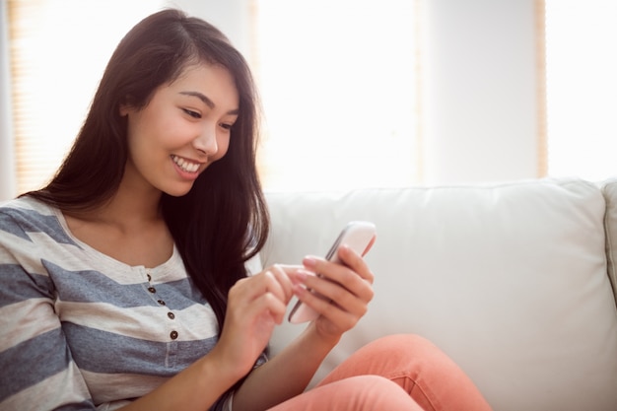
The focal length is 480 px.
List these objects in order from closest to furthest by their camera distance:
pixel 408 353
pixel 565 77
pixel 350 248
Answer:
1. pixel 350 248
2. pixel 408 353
3. pixel 565 77

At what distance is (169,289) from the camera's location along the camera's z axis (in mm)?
884

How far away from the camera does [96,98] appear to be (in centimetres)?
90

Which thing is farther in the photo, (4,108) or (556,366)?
(4,108)

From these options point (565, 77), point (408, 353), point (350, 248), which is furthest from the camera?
point (565, 77)

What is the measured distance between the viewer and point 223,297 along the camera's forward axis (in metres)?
0.95

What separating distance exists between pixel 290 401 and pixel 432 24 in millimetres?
2505

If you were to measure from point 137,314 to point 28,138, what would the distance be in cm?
271

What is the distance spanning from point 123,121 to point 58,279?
1.07ft

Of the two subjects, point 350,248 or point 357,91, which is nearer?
point 350,248

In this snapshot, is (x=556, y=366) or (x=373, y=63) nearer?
(x=556, y=366)

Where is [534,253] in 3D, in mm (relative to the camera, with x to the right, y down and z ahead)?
(474, 101, 1013)

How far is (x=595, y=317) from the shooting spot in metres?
0.99

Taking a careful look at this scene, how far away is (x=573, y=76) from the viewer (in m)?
2.66

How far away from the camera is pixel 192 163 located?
93cm

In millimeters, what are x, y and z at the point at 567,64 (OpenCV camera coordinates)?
(1425, -776, 2662)

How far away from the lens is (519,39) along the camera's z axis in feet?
8.62

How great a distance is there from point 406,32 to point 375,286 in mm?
2143

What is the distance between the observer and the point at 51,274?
29.4 inches

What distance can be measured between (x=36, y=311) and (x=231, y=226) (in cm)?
43

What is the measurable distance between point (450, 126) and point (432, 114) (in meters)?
0.13

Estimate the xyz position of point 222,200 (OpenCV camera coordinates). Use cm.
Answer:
(-19, -1, 107)

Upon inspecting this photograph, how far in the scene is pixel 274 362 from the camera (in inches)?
34.2
